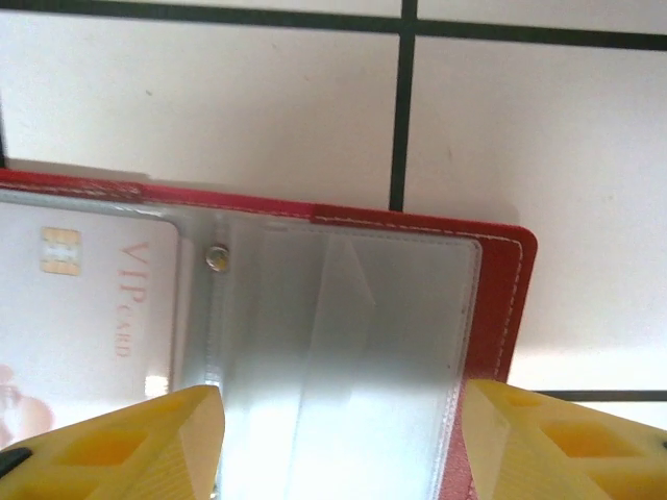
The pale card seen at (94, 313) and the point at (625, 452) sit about 11.4 centimetres from each other.
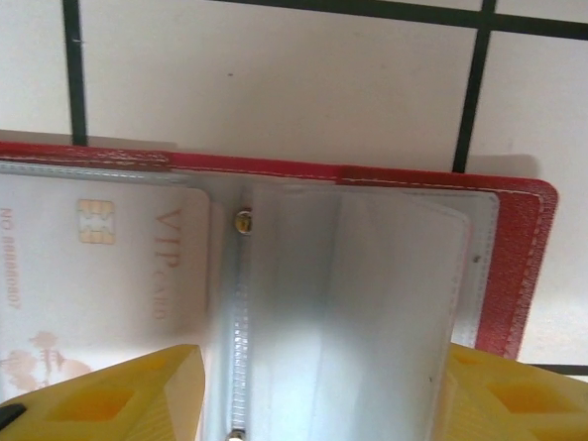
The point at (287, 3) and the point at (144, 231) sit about 6.6 centimetres from each other.
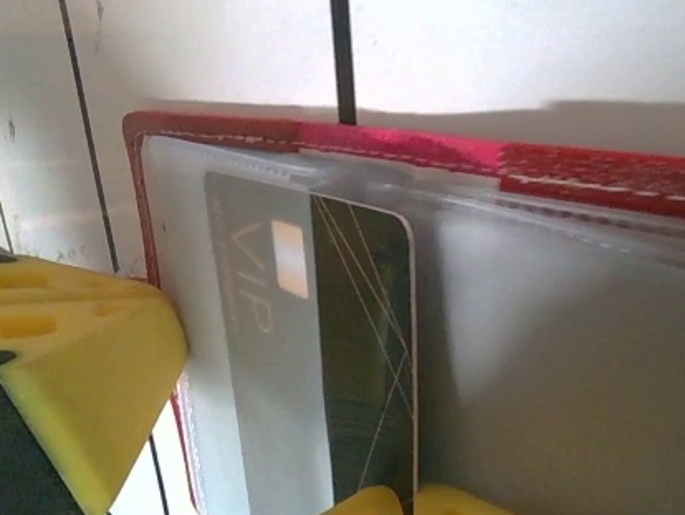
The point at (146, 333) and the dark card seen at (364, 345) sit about 5.7 centimetres from each other.
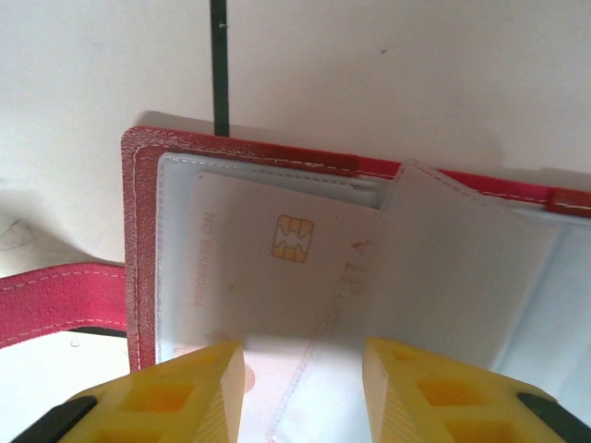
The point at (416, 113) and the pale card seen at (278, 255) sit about 4.7 centimetres from each other.
